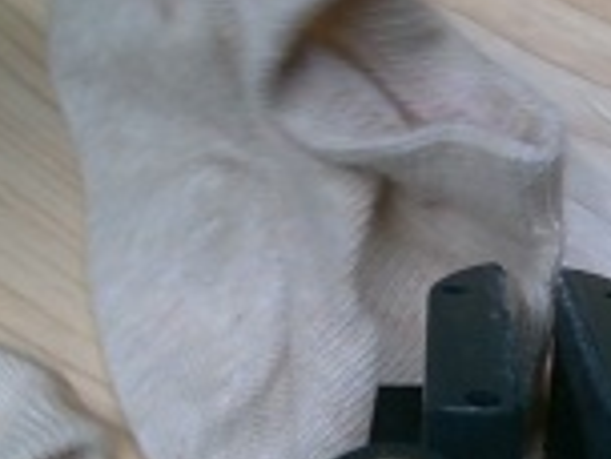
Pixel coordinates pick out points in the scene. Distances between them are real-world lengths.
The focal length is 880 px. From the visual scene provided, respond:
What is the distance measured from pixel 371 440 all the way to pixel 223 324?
3.2 centimetres

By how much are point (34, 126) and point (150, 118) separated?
2.0 cm

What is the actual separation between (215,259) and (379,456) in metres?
0.05

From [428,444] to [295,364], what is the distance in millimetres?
30

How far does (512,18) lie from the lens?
0.14m

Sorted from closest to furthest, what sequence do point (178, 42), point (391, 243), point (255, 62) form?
point (391, 243) → point (255, 62) → point (178, 42)

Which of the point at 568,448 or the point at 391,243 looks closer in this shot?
the point at 568,448

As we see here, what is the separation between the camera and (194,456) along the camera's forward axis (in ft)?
0.32

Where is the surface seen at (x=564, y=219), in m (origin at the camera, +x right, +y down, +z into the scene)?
(0.033, -0.001, 0.108)

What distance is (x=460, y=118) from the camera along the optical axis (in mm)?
119

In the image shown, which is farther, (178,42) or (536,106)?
(178,42)

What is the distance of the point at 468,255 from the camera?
10.7cm

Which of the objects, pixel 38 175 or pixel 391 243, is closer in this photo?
pixel 391 243

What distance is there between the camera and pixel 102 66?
0.16 metres

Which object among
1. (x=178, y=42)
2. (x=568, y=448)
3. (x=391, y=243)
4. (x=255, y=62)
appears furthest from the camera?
(x=178, y=42)

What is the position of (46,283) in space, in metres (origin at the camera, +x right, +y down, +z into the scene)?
(-0.038, 0.009, 0.140)

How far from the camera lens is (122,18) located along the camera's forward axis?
6.51 inches

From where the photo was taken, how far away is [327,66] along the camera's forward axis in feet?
0.43

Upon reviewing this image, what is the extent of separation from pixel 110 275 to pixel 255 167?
25 millimetres

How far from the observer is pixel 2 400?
126 millimetres

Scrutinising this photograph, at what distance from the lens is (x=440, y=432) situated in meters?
0.07

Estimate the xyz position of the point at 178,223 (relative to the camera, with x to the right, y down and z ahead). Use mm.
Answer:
(-16, -1, 122)
